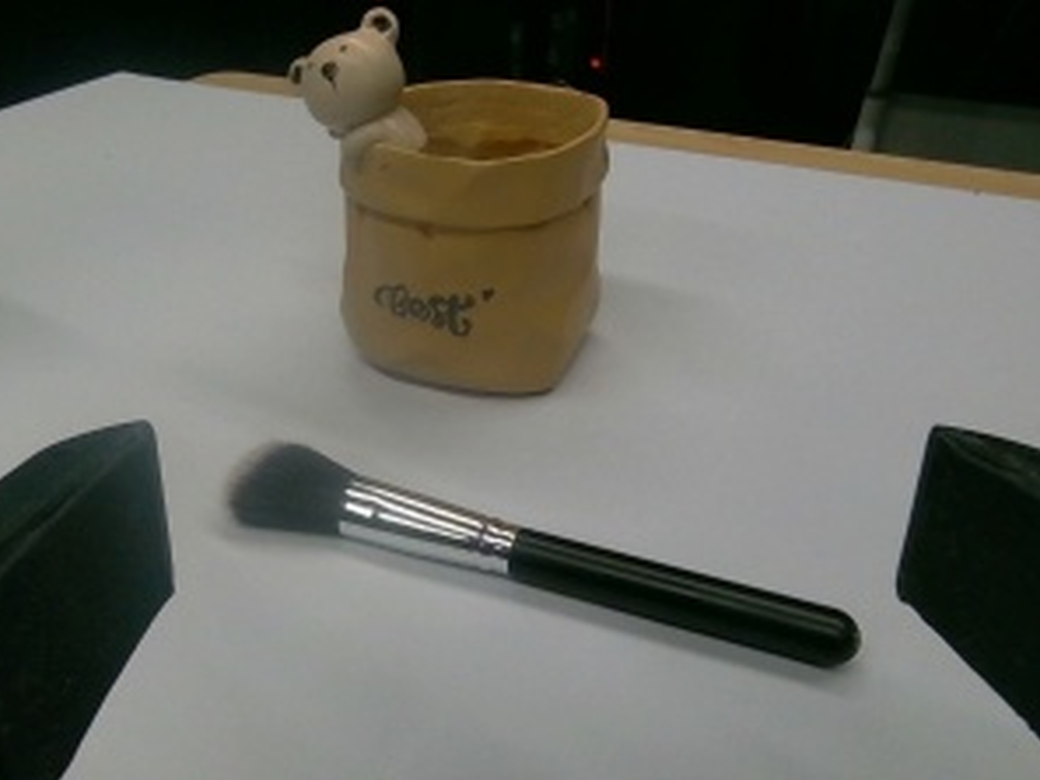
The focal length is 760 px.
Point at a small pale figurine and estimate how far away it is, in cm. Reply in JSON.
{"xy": [348, 75], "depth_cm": 19.2}
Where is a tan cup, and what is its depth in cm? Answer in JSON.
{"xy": [474, 211], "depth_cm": 19.8}
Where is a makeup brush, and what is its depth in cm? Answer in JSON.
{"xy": [299, 494], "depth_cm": 19.3}
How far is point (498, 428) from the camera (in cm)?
22.8
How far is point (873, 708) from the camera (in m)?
0.151
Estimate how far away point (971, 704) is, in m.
0.150
